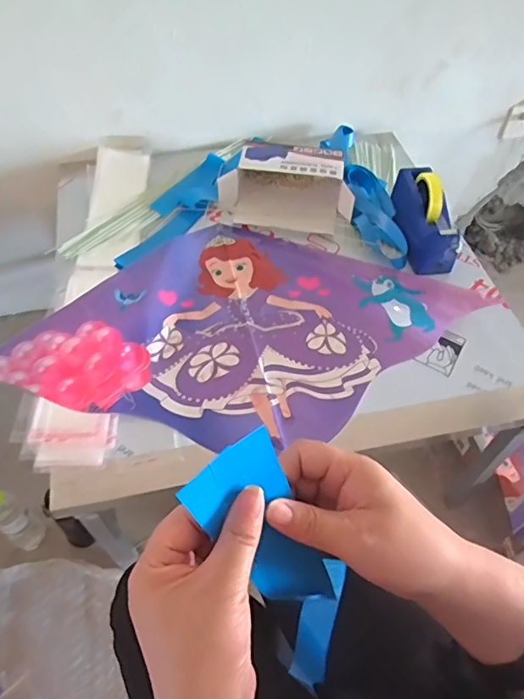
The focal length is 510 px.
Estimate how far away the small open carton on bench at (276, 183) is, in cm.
103.9
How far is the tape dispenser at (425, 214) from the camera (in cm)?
95.8
